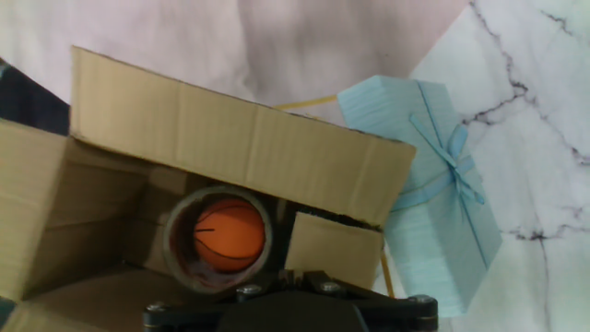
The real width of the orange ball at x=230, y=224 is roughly 5.5 centimeters.
